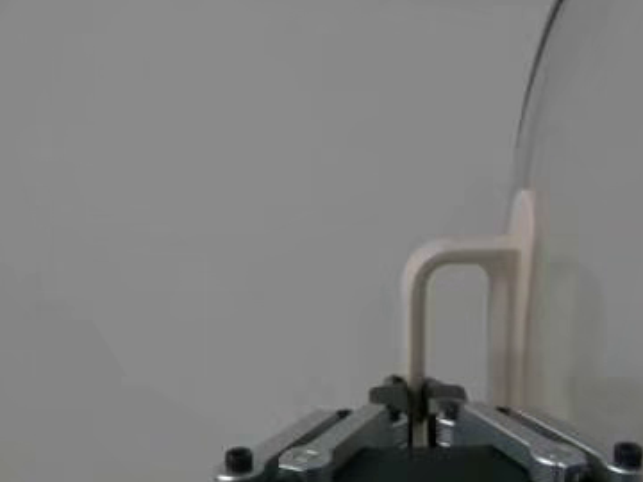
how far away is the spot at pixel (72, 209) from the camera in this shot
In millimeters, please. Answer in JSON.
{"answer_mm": 606}
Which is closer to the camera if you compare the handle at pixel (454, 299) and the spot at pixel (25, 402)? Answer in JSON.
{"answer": "handle at pixel (454, 299)"}
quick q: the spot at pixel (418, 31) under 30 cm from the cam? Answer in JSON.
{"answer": false}
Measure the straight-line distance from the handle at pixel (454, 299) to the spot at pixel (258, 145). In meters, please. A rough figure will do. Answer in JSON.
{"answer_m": 0.24}
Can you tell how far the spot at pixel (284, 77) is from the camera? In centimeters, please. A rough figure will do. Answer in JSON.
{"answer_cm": 54}
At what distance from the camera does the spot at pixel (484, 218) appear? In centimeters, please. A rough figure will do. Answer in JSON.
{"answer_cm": 54}
